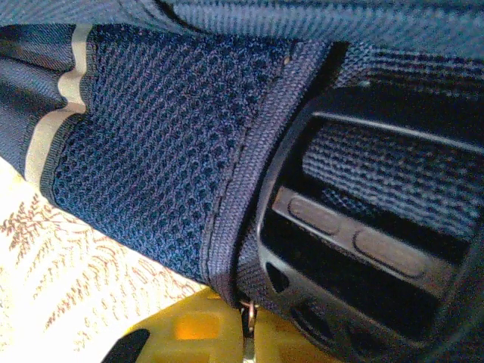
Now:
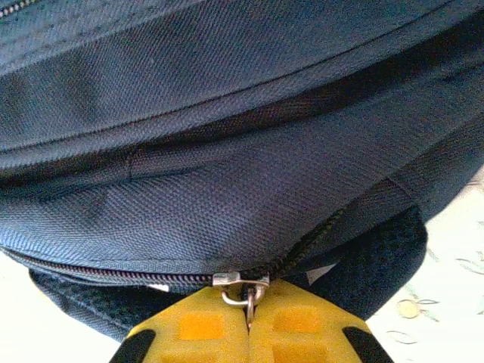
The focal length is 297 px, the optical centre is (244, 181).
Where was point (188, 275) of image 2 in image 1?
moved
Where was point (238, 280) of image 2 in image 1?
moved
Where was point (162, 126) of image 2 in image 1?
out of view
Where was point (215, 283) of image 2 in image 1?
moved
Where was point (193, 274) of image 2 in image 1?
moved
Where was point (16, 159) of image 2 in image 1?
out of view
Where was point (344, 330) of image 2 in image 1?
on the gripper
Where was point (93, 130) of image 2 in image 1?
out of view
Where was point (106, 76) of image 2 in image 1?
out of view
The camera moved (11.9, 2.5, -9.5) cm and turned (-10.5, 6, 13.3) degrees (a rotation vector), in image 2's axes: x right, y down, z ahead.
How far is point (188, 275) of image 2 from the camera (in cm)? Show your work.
Same point in image 1: it moved, so can't triangulate
Depth by eye ≈ 8.0 cm
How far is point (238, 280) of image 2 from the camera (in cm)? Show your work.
Same point in image 1: it moved, so can't triangulate
Depth by eye ≈ 7.5 cm
